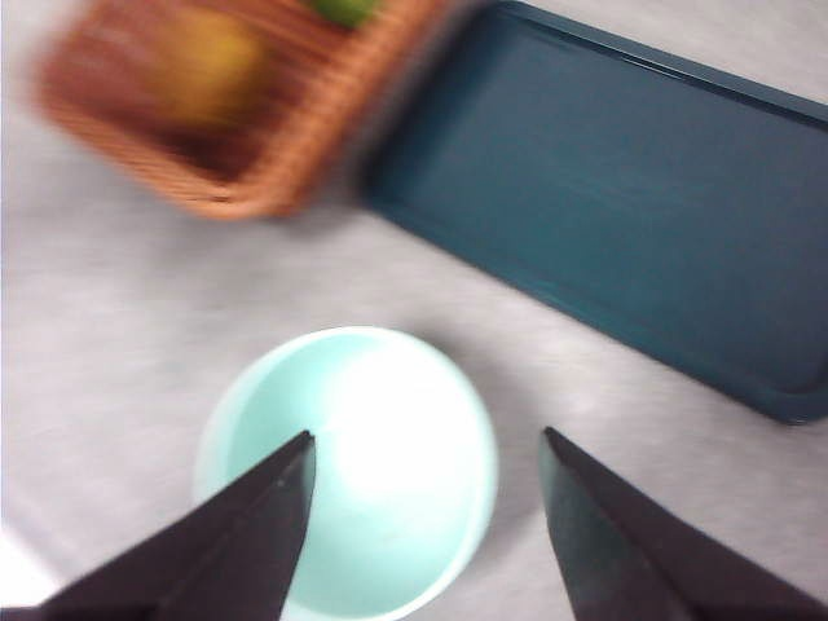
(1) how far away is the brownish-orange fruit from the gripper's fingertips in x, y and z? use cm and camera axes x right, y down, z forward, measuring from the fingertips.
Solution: (-12.0, -16.3, 20.0)
